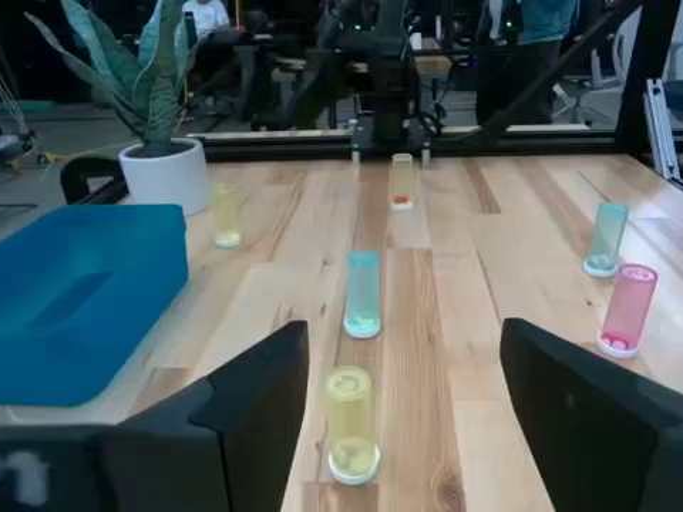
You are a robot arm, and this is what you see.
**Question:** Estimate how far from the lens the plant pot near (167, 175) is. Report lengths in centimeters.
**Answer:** 55.0

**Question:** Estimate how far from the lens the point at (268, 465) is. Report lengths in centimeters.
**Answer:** 7.8

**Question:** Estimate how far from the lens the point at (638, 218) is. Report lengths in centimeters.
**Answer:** 50.3

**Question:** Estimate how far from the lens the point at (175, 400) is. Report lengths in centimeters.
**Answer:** 6.9

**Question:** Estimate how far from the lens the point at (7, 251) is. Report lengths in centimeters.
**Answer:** 37.8

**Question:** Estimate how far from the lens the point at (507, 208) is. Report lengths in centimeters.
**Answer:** 54.7

